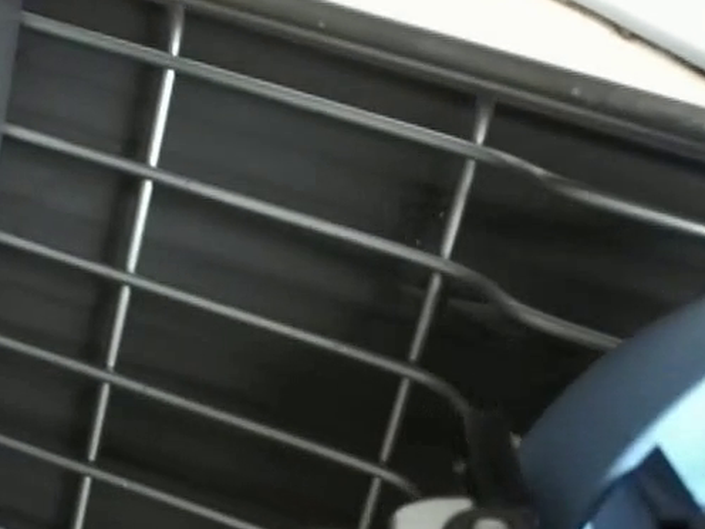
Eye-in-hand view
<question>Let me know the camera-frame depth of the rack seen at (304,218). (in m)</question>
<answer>It's about 0.284 m away.</answer>
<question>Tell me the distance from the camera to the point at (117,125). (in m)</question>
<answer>The depth is 0.296 m.</answer>
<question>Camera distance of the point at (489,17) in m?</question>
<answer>It's about 0.312 m away.</answer>
